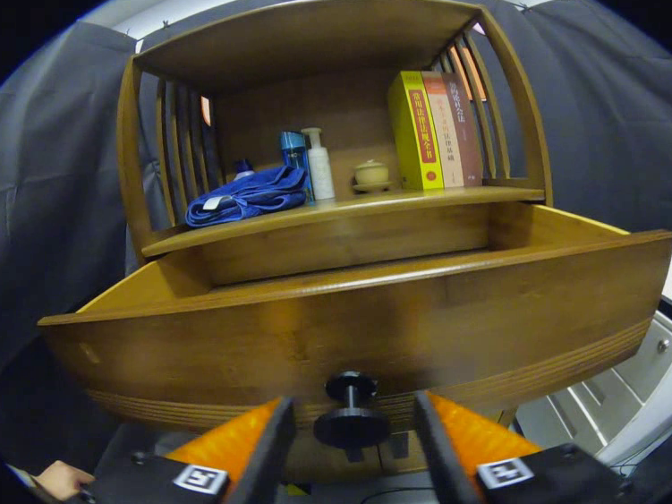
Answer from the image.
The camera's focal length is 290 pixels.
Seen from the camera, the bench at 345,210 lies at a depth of thirty-three centimetres.
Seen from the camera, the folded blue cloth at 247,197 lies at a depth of forty-two centimetres.
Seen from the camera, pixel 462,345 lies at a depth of fourteen centimetres.
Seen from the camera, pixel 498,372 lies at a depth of fourteen centimetres.
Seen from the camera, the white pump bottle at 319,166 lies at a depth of sixty-one centimetres.
